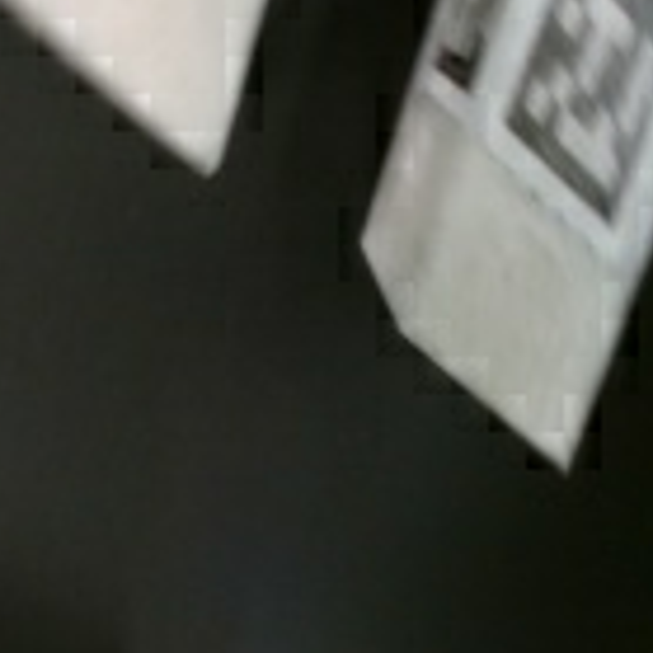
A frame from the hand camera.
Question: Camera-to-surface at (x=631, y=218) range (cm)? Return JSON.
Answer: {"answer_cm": 10.8}

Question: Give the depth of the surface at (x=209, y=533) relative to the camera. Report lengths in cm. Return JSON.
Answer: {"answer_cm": 14.2}

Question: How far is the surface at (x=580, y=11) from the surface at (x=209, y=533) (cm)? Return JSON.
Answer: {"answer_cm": 8.3}

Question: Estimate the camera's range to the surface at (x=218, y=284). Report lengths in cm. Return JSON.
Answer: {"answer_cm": 13.4}

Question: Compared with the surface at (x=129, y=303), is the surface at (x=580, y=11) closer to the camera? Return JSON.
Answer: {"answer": true}

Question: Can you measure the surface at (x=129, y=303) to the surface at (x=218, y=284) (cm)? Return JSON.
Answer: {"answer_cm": 1.6}

